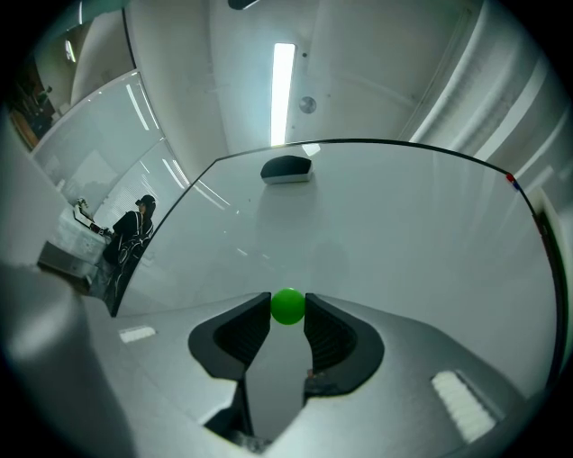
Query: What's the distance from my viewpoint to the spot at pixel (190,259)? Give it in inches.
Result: 10.1 inches
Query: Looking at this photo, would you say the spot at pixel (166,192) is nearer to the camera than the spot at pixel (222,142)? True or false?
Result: true
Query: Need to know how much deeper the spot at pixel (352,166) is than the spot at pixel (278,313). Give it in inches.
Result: 6.2 inches
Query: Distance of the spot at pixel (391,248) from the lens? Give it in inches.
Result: 5.9 inches
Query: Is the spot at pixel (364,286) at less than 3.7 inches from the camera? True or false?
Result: false
